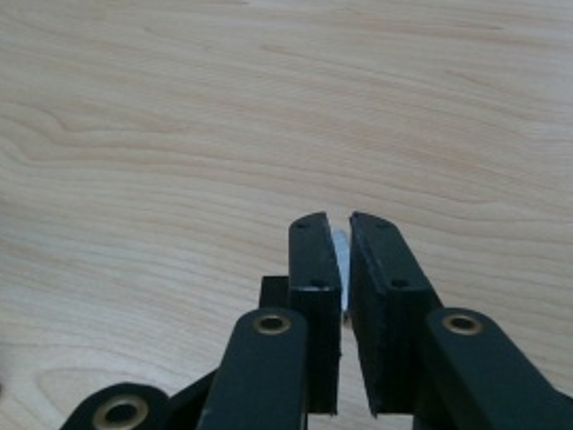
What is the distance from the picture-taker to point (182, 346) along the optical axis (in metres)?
0.17

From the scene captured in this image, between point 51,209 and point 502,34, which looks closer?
point 51,209

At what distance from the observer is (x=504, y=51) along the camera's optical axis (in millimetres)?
270

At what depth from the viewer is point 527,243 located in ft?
0.59

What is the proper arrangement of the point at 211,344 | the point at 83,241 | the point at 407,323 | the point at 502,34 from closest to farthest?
the point at 407,323
the point at 211,344
the point at 83,241
the point at 502,34

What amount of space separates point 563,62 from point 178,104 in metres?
0.22

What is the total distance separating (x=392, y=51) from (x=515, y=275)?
6.47 inches

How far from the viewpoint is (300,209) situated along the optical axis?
203 mm

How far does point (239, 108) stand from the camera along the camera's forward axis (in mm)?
254

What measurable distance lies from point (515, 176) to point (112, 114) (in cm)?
21.3

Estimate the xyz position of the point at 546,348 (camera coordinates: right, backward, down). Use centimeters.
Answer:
(8.9, -15.2, 4.6)

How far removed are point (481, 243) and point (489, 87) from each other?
0.11m

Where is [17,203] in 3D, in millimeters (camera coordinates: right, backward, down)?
(-128, -222, -5)

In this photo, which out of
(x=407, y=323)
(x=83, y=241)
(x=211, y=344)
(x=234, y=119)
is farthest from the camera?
(x=234, y=119)

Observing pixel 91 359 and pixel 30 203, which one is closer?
pixel 91 359

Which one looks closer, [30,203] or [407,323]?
[407,323]

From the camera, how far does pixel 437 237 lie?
0.19m

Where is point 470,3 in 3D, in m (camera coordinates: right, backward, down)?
(0.127, -0.311, -0.145)

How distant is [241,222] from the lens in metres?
0.20

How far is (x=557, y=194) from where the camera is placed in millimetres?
195

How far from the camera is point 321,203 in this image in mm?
204

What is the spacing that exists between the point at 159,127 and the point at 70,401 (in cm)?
14.5

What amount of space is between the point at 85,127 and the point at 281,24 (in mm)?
145
